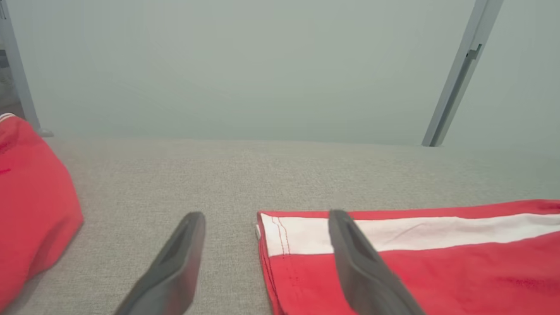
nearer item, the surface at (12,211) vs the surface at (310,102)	surface at (12,211)
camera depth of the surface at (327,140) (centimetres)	81.7
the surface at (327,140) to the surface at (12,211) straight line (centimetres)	68.6
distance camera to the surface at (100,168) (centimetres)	33.6
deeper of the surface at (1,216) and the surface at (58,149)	surface at (58,149)
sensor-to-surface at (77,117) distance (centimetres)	68.9
